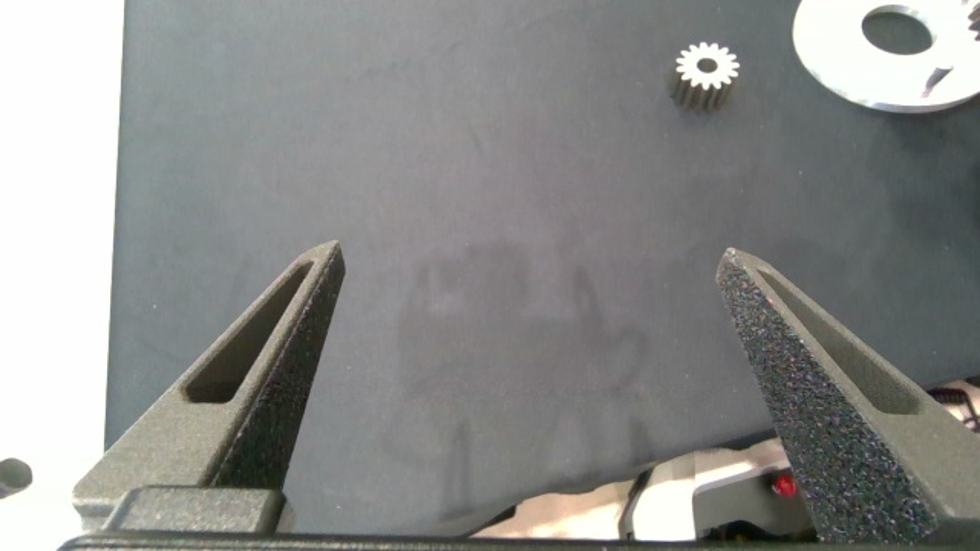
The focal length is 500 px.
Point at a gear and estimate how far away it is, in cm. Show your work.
Pixel: (706, 74)
Endpoints: (699, 109), (711, 44)
Apparent size = sqrt((711 - 699)^2 + (109 - 44)^2) = 66 px
Actual size ≈ 4.6 cm
Depth = focal length * actual size / apparent size = 500 * 4.6 / 66 = 34.8 cm
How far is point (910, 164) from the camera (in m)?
0.33
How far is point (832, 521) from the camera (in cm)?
8.2
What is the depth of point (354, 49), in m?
0.42
